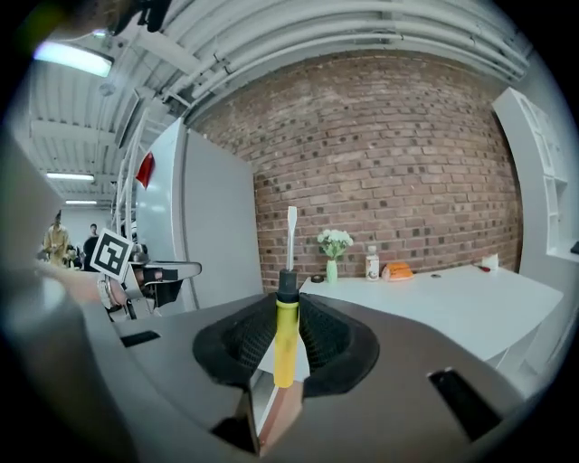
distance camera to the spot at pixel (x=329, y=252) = 0.68 metres
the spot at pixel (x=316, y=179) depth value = 0.79 metres
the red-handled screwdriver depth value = not in frame
